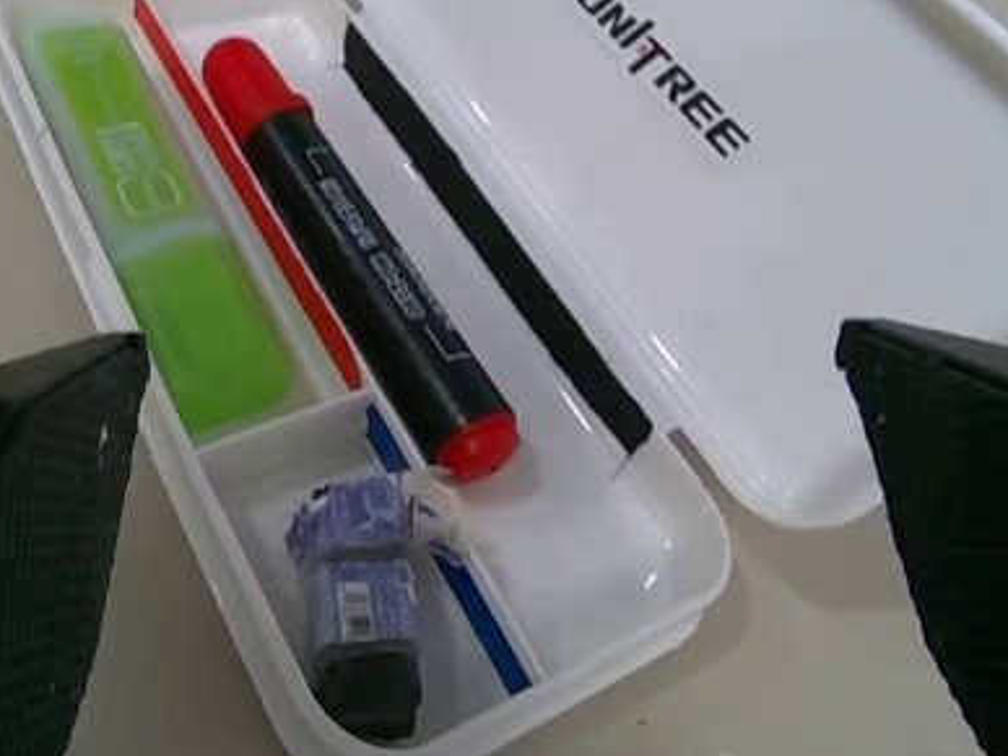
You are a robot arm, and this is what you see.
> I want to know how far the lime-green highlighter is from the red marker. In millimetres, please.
About 42 mm, straight-line.
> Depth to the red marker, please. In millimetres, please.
Maybe 218 mm.
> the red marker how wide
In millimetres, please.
18 mm
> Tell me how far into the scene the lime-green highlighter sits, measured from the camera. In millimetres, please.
About 217 mm.
